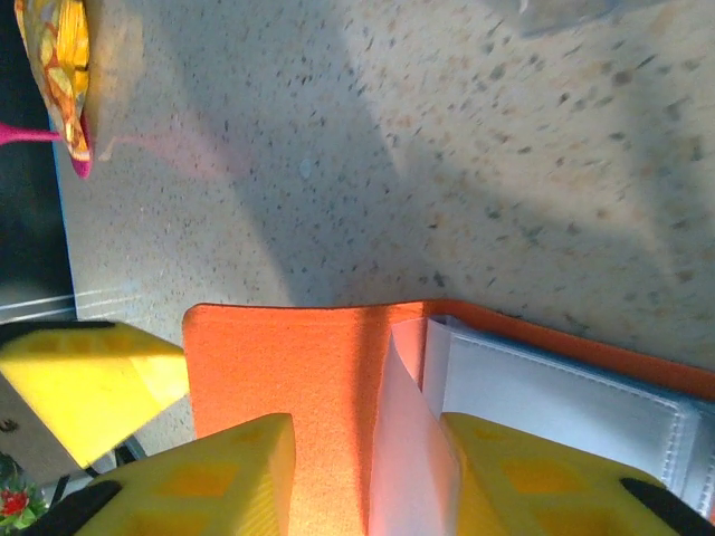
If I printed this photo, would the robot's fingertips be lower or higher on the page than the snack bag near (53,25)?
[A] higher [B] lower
B
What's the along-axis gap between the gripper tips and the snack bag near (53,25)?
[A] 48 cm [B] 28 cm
B
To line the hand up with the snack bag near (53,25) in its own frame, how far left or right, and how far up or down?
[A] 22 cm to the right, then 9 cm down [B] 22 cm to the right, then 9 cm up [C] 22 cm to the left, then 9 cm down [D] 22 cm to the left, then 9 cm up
D
